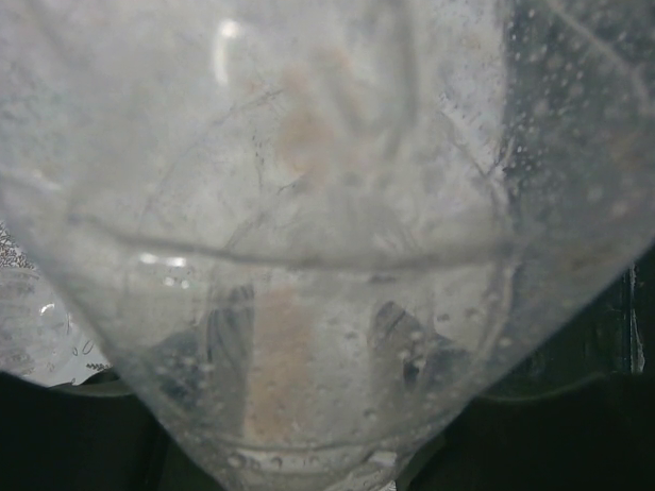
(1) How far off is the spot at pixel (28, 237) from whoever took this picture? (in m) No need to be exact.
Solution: 0.23
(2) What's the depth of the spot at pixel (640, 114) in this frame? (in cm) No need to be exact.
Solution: 25
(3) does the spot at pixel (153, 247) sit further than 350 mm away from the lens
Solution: No.
